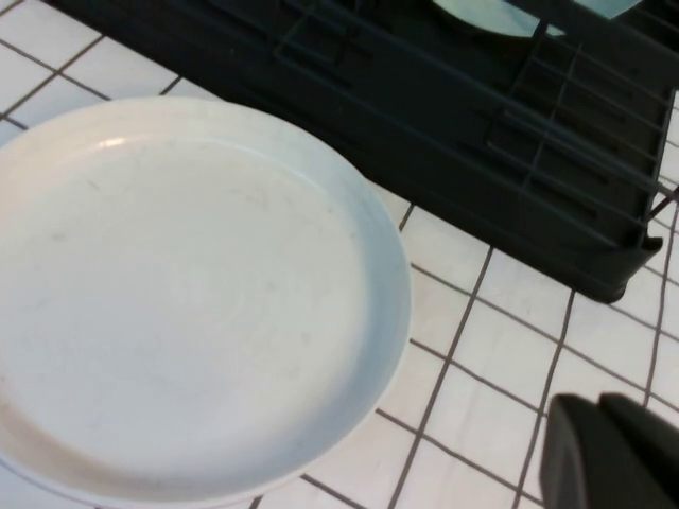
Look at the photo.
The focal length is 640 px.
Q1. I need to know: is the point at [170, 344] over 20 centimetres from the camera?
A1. Yes.

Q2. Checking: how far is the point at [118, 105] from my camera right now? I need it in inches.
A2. 12.3 inches.

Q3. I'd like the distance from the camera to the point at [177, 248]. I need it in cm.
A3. 30.1 centimetres.

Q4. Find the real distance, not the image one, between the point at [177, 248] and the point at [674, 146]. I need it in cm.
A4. 33.4 centimetres.

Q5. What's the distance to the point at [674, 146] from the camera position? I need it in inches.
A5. 16.9 inches.

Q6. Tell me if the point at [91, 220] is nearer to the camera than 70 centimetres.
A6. Yes.

